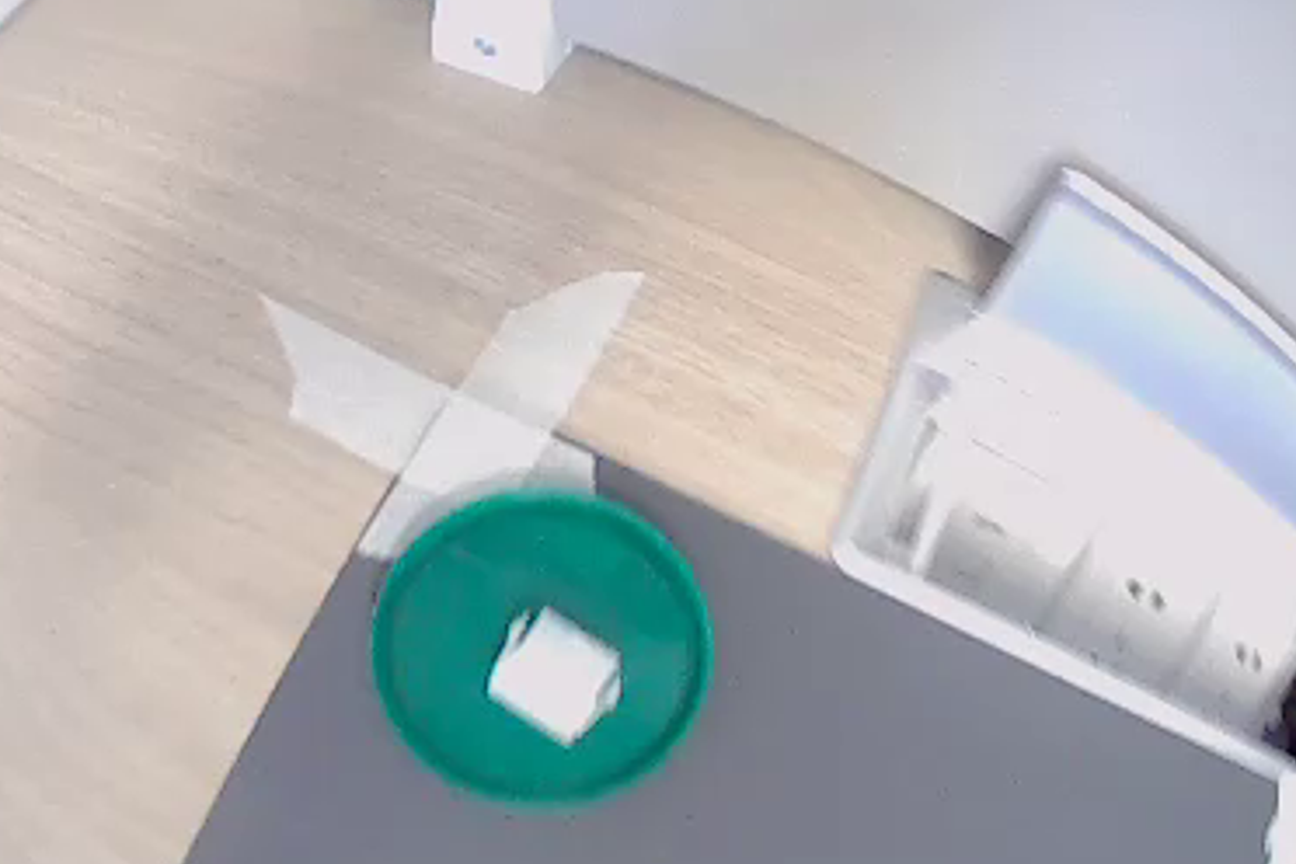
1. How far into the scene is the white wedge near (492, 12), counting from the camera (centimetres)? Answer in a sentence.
The white wedge near (492, 12) appears at a camera distance of 30.4 centimetres.
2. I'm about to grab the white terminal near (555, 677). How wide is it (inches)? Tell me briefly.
Edge to edge, the white terminal near (555, 677) spans 1.1 inches.
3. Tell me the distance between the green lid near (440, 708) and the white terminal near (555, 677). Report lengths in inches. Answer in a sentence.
The 3D distance between the green lid near (440, 708) and the white terminal near (555, 677) comes to 1.2 inches.
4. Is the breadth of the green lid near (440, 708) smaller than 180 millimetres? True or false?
true
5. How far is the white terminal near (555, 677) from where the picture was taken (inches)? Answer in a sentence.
Measured from the camera, the white terminal near (555, 677) is 9.4 inches away.
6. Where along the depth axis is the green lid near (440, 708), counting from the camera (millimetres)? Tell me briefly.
The depth of the green lid near (440, 708) is 243 millimetres.
